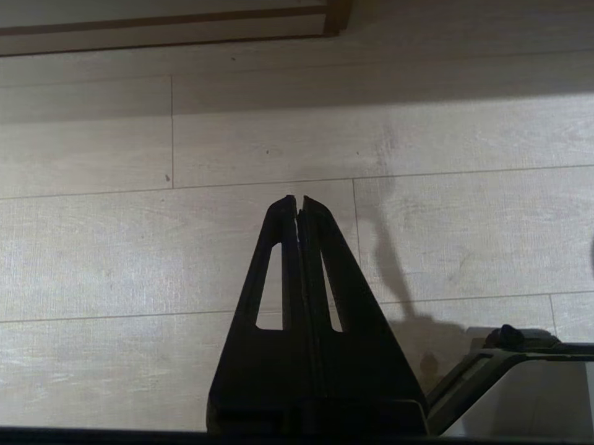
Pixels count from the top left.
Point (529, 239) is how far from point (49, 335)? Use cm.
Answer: 75.5
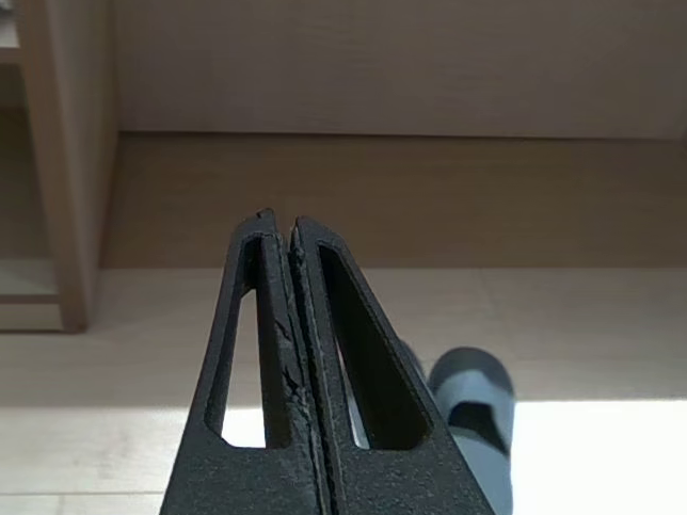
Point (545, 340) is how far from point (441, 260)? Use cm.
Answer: 20.4
